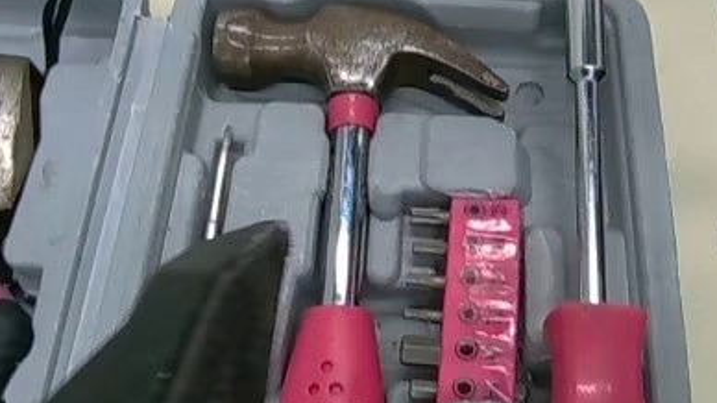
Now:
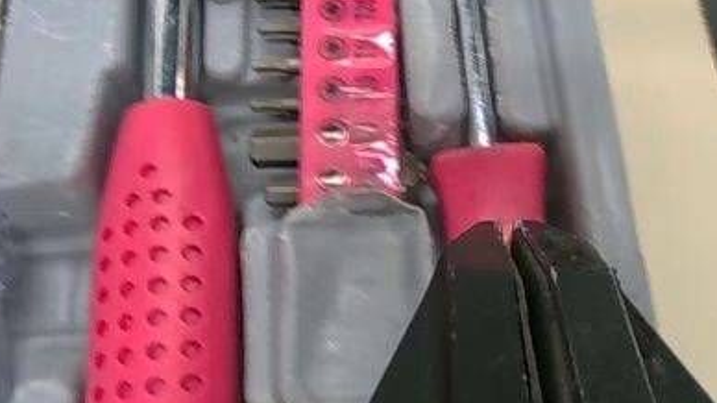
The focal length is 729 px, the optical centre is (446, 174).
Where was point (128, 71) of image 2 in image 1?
[312, 275]
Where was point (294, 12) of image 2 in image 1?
[440, 237]
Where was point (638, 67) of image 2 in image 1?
[706, 296]
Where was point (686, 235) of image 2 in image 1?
out of view
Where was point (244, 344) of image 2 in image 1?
out of view
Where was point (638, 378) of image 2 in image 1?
on the gripper
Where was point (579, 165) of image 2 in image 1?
[655, 399]
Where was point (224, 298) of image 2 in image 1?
out of view
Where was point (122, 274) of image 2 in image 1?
out of view
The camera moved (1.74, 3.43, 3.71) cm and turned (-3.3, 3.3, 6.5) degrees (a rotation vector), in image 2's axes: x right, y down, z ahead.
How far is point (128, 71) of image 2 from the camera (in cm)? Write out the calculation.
Match in image 1: (312, 275)
Lens distortion: small
Corrected for the turn = (312, 275) rotated by (3.3, -3.3, -6.5) degrees = (279, 250)
Disparity in y = 250 - 71 = 179 px
Pixels from centre = 250 - 174 = 76 px
Depth = (focal length * move down - pixels from centre * move ahead) / disparity = (729 * 3.43 - 76 * 3.71) / 179 = (2500.47 - 281.96) / 179 = 2218.51 / 179 = 12.4 cm
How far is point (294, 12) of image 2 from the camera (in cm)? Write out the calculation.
Match in image 1: (440, 237)
Lens distortion: small
Corrected for the turn = (440, 237) rotated by (3.3, -3.3, -6.5) degrees = (403, 198)
Disparity in y = 198 - 12 = 186 px
Pixels from centre = 198 - 174 = 24 px
Depth = (focal length * move down - pixels from centre * move ahead) / disparity = (729 * 3.43 - 24 * 3.71) / 186 = (2500.47 - 89.04) / 186 = 2411.43 / 186 = 13.0 cm
